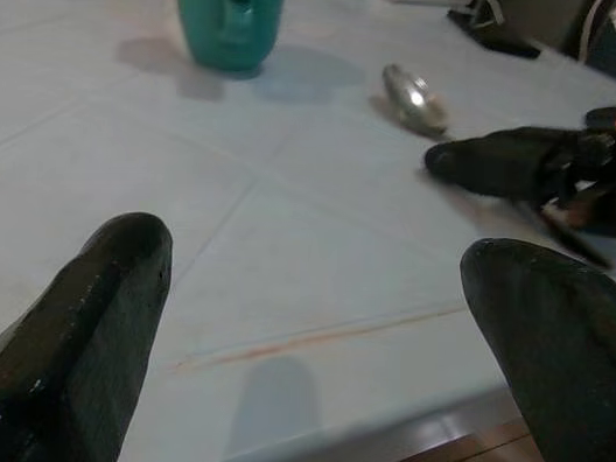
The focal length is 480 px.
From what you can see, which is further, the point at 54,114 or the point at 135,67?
the point at 135,67

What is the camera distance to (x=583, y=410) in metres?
0.07

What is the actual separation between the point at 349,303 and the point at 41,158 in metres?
0.15

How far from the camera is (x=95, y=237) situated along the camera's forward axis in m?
0.08

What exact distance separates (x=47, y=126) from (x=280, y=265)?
14.1cm

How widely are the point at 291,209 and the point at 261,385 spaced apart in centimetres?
9.2

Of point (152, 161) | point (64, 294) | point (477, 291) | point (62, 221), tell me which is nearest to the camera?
point (64, 294)

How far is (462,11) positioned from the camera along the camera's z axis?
0.75m

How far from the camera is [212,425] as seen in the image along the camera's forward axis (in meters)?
0.13

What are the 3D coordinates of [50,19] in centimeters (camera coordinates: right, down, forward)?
(-19.1, -15.7, 34.1)

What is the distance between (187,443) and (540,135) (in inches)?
8.76

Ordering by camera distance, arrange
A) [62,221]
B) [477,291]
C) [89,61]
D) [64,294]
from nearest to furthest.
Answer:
[64,294], [477,291], [62,221], [89,61]

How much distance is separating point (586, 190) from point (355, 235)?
12.0 cm

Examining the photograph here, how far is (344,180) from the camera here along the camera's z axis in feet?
0.82

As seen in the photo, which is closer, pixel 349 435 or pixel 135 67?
pixel 349 435

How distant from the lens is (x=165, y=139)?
0.24 m

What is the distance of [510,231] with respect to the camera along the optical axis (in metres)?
0.24

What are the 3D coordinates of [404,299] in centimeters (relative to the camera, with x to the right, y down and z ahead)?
(3.8, 2.7, 19.0)

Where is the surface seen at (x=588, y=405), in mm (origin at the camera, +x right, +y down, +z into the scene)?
(39, 24, 68)

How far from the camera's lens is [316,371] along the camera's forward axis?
155 millimetres

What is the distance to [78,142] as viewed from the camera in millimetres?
224

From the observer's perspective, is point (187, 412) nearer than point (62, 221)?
Yes
